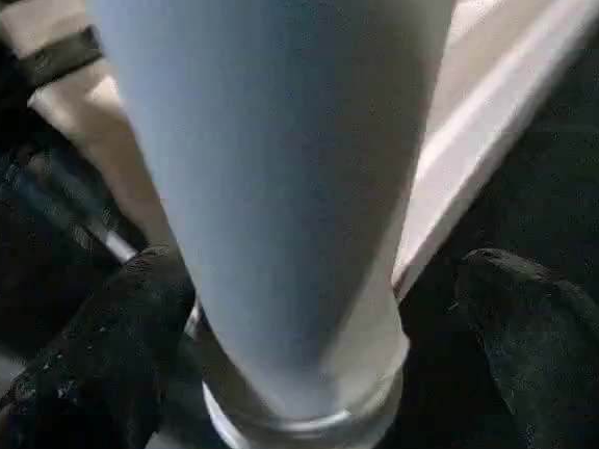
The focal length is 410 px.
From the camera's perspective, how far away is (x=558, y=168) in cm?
21.9

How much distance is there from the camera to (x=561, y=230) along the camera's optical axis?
0.190 metres

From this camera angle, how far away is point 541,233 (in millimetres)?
188

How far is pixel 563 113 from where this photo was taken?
25.3 cm

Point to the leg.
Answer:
(281, 191)

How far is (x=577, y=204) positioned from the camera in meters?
0.201

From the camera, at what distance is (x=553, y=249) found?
18.1 cm

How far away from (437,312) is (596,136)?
0.166m

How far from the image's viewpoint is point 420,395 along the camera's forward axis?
0.463ft

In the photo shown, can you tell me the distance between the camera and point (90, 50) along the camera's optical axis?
0.278m

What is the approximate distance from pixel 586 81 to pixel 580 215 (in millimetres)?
137

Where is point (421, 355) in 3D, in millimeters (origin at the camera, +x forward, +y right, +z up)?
(151, 45, -49)

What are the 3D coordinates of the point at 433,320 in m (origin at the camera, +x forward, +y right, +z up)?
(0.157, 0.052, -0.037)
